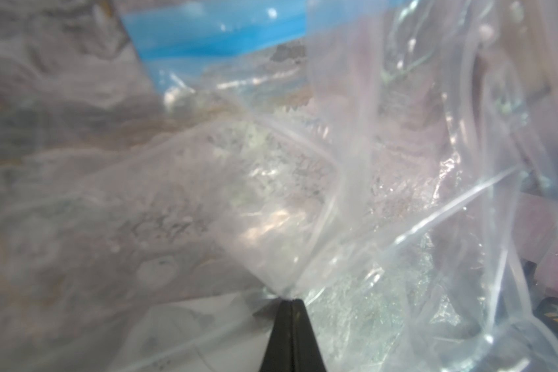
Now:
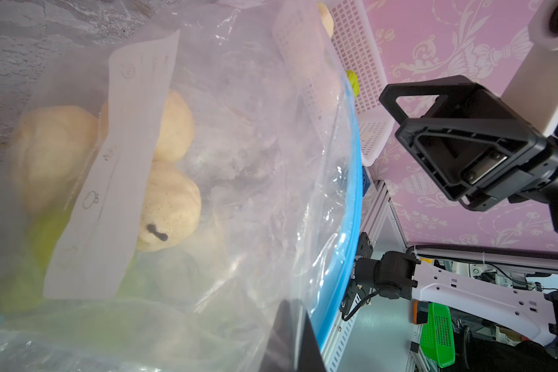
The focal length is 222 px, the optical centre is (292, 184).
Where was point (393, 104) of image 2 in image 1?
moved
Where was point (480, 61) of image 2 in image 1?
out of view
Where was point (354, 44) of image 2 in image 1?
out of view
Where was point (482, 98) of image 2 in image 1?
moved
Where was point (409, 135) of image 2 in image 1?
moved
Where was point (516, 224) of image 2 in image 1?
out of view
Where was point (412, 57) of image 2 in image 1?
out of view
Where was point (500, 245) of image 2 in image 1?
out of view
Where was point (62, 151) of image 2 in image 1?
out of view
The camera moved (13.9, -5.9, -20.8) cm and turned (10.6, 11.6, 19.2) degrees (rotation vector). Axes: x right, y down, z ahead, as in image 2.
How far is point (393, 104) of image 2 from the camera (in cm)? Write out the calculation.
Same point in image 1: it moved, so can't triangulate
Depth by eye: about 20.3 cm
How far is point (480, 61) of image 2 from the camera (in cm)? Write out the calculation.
Same point in image 1: out of view, so can't triangulate
Depth by eye: about 46.7 cm
